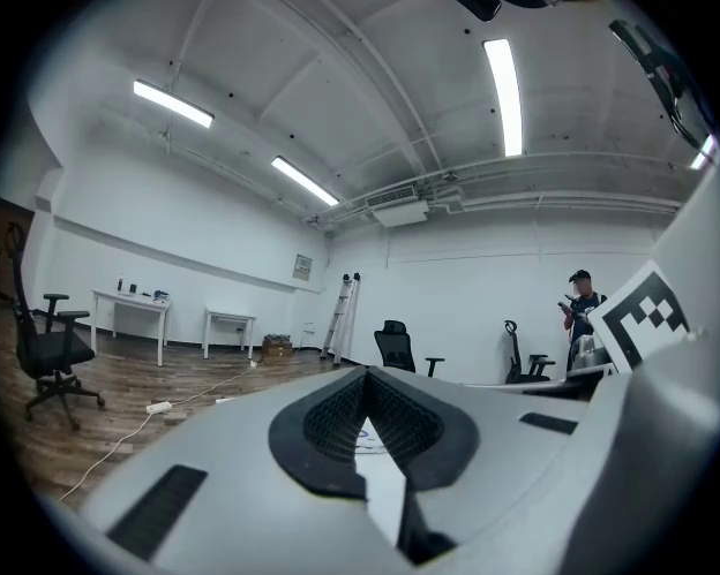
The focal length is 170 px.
Range to the point at <462, 287>?

It's about 2.40 m away.

camera to the point at <471, 267> distance pls

2.37 m.

The point at <489, 171> is how far from the camera?

It's 1.81 m away.

What's the z-distance of the point at <390, 275> from the camera?

Its depth is about 3.21 m.

Need depth of the point at <509, 211> from the camera.

Roughly 2.11 m.

How far does the point at <502, 152> lie from the point of view of this shot?

About 1.69 m.

What distance separates the point at <462, 287> from the point at <471, 267>?

Just about 0.34 m.

